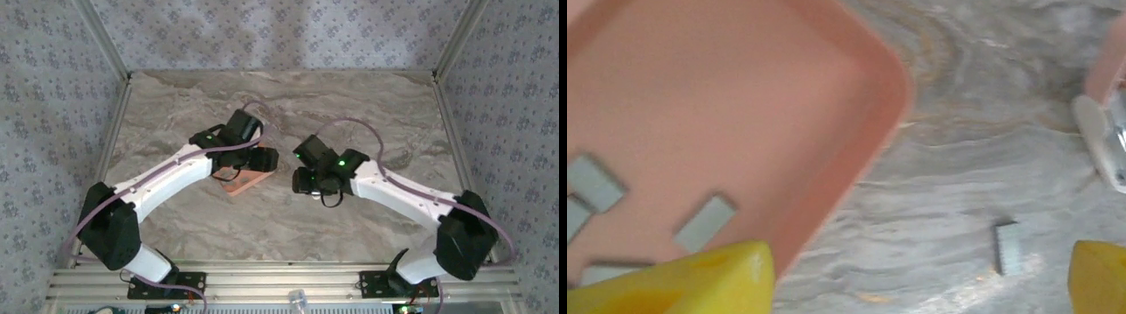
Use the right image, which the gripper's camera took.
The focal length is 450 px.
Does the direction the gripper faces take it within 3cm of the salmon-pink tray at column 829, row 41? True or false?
False

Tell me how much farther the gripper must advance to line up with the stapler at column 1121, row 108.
14.5cm

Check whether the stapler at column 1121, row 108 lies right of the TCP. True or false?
True

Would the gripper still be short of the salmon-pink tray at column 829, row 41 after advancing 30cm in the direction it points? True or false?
False

